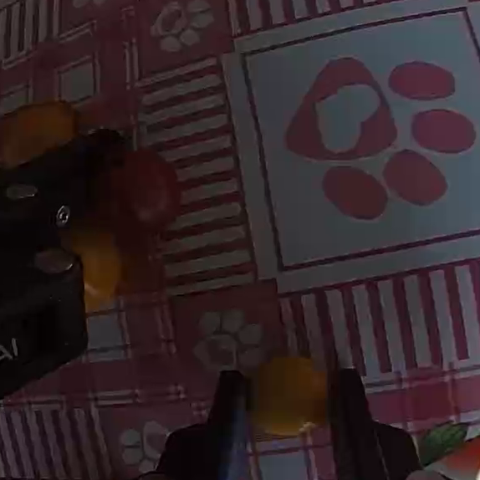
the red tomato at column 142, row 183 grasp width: 2.1 centimetres.
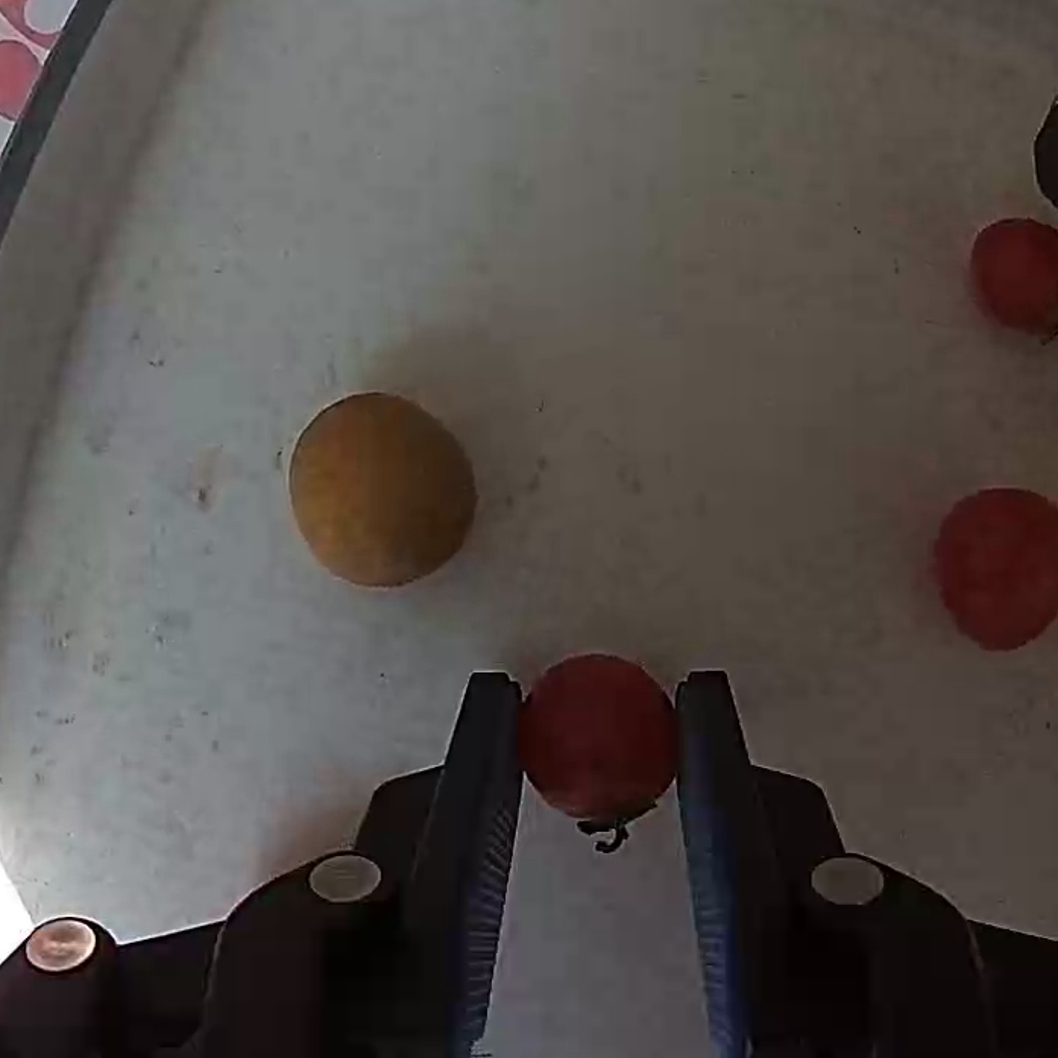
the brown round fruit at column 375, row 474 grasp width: 2.3 centimetres.
